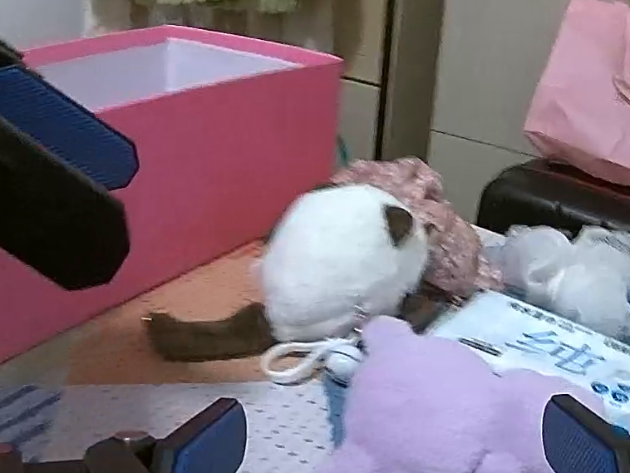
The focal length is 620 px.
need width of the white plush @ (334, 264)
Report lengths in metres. 0.081
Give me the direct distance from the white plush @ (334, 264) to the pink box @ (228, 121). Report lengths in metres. 0.121
